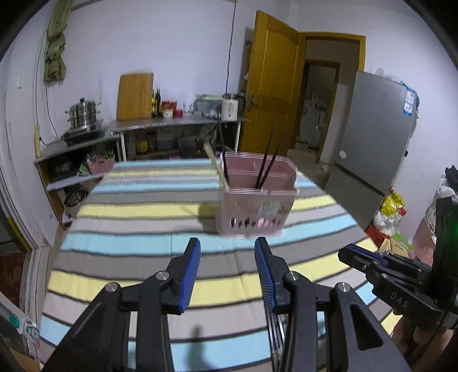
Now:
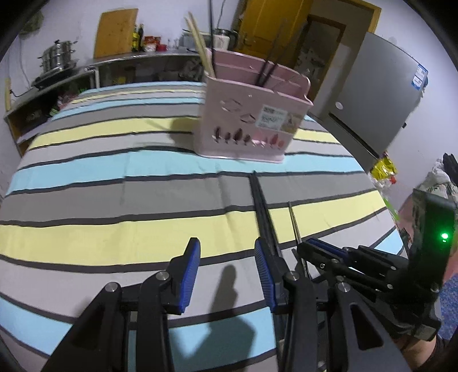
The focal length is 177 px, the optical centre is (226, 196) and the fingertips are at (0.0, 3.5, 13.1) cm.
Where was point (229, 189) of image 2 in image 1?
[241, 260]
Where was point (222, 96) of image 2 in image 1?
[234, 200]
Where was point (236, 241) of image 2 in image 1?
[246, 293]
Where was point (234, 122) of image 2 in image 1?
[243, 214]
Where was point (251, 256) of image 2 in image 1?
[257, 302]
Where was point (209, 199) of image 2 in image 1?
[228, 267]
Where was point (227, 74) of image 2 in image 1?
[236, 181]
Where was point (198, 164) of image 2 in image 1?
[220, 243]
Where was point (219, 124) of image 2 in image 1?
[234, 216]
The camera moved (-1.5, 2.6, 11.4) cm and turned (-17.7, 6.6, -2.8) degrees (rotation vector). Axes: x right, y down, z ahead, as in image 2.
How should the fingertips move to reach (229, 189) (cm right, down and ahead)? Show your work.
Match in image 1: (241, 260)
Lens distortion: too large to triangulate
Depth by eye ≈ 20.9 cm
Right of the camera = (x − centre x) × depth / focal length = (229 − 226) × 20.9 / 177 = 0.4 cm
Down from the camera = (y − centre y) × depth / focal length = (189 − 196) × 20.9 / 177 = -0.8 cm
Offset = (right, down, depth) − fingertips = (0.4, -0.8, 20.9) − (0.0, 3.5, 13.1) = (0.4, -4.3, 7.8) cm
Would closing now pinch that exact spot? no
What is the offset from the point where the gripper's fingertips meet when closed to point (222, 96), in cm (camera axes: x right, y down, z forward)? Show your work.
Match in image 1: (234, 200)
Lens distortion: too large to triangulate
Depth by eye ≈ 17.6 cm
Right of the camera ≈ -0.4 cm
Down from the camera ≈ -11.2 cm
Offset = (right, down, depth) − fingertips = (-0.4, -11.2, 17.6) − (0.0, 3.5, 13.1) = (-0.4, -14.7, 4.5) cm
Would closing now pinch that exact spot? no
